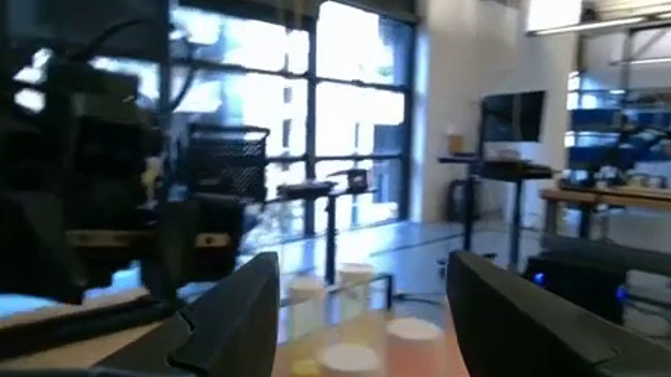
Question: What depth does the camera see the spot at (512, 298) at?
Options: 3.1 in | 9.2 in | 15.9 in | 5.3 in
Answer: 3.1 in

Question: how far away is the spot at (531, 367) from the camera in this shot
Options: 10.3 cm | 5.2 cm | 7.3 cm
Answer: 7.3 cm

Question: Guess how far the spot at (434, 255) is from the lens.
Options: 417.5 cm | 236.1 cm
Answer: 417.5 cm

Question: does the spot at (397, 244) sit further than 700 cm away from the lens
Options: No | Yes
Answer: No

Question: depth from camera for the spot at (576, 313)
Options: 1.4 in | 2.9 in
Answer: 2.9 in

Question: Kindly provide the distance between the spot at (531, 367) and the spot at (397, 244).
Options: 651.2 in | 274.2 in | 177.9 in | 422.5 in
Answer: 177.9 in

